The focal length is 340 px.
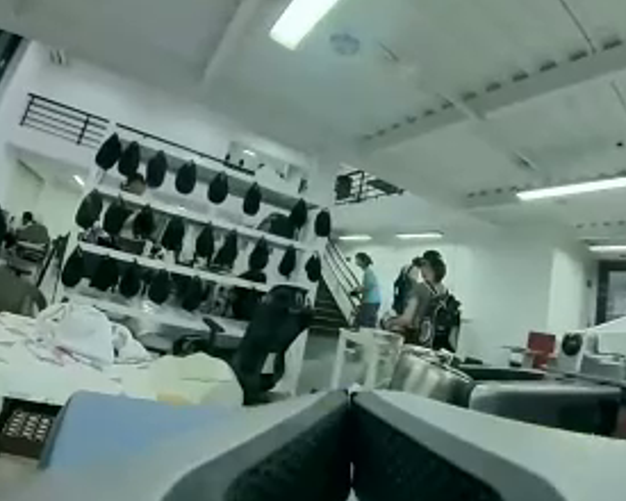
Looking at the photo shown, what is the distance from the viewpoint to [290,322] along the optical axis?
7.460ft

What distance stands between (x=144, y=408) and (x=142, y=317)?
1949 mm

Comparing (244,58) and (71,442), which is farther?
(244,58)

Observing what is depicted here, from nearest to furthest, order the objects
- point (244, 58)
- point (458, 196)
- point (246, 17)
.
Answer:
point (246, 17), point (244, 58), point (458, 196)

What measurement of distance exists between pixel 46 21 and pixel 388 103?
10.632ft

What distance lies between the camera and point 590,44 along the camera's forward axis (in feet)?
5.061

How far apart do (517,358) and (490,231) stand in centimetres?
204.8

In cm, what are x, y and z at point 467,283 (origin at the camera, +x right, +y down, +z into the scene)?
(253.5, 56.8, 530.7)

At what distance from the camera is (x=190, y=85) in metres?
2.998

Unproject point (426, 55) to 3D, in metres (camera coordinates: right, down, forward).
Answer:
(0.812, -1.414, 2.177)

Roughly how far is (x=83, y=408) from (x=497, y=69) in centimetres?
281.7

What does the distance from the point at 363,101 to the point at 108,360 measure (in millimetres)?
2850

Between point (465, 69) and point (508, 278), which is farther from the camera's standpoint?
point (508, 278)

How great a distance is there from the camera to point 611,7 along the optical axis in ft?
4.047

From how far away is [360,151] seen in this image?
3.753 meters

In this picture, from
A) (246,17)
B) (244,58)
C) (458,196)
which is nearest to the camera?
(246,17)

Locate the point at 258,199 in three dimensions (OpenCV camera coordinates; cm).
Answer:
(-44.2, -41.0, 273.1)

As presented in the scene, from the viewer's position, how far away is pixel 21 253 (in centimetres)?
409.2

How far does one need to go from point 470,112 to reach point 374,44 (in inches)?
35.51

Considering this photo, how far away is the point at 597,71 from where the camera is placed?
1.589 metres

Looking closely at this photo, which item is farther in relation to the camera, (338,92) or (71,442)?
(338,92)

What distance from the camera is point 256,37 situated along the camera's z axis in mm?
2392

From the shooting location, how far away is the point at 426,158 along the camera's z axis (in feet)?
12.383
